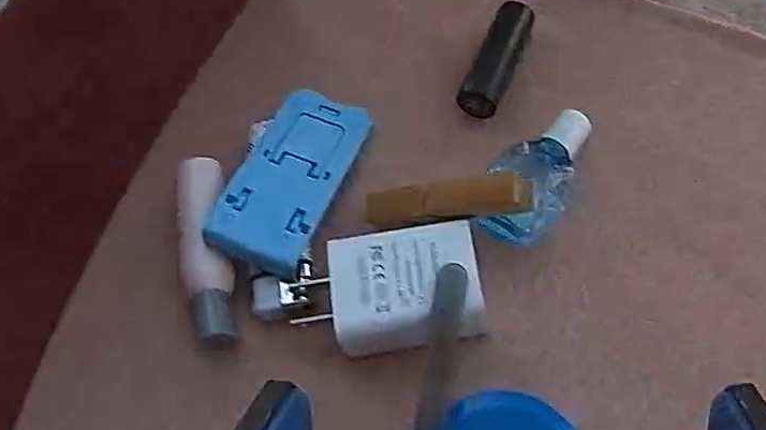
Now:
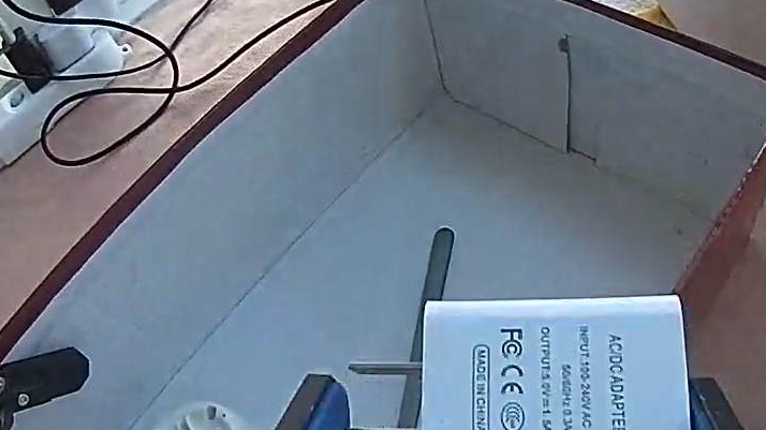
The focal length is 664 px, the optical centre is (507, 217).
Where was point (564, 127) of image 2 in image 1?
out of view
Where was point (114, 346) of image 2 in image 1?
out of view
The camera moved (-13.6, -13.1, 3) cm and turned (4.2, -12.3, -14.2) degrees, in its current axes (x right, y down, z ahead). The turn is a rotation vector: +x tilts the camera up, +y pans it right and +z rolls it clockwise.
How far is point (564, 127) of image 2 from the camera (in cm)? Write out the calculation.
In image 1: out of view, so can't triangulate
Estimated depth: about 32.5 cm
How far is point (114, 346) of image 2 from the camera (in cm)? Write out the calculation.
In image 1: out of view, so can't triangulate
Estimated depth: about 24.2 cm
